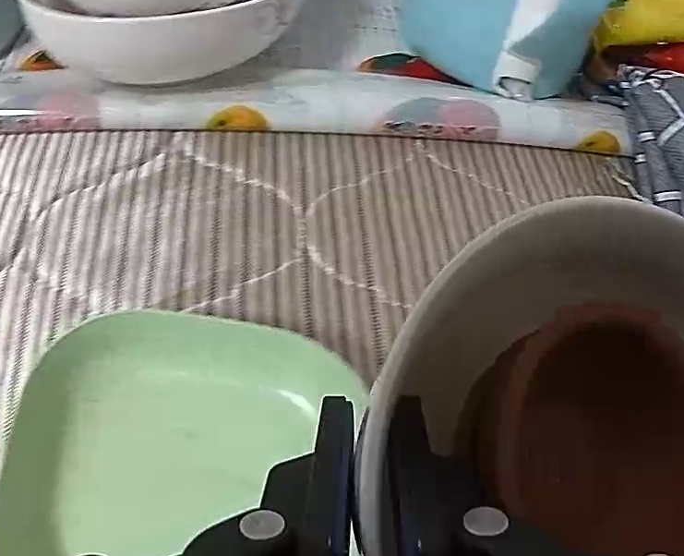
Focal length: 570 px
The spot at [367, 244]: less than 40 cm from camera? yes
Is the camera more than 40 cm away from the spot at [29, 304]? no
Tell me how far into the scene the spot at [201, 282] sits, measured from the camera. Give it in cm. 27.5
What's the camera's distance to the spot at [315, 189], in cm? 31.7
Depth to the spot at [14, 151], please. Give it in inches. 11.7
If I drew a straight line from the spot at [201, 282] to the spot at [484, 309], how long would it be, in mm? 185
